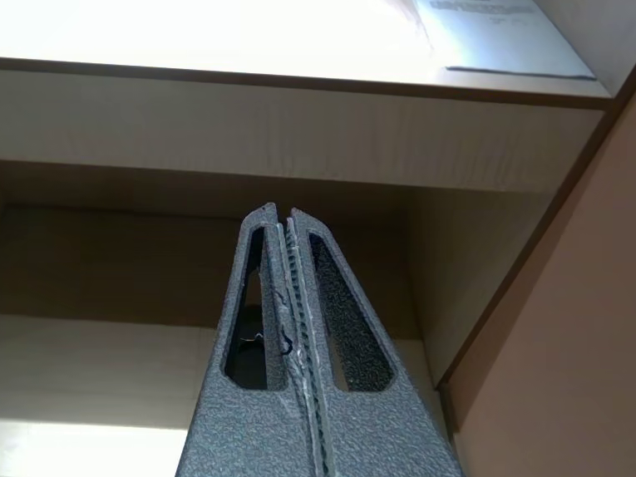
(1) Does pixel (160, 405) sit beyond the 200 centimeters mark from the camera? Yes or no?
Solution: No
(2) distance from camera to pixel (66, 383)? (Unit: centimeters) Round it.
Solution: Its depth is about 112 centimeters.
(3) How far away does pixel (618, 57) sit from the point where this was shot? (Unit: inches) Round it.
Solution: About 29 inches from the camera.
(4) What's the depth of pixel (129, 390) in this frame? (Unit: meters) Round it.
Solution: Around 1.14 meters.
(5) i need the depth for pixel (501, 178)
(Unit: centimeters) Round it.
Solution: Roughly 81 centimeters from the viewpoint.
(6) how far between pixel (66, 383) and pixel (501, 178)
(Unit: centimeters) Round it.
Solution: Around 96 centimeters, point to point.
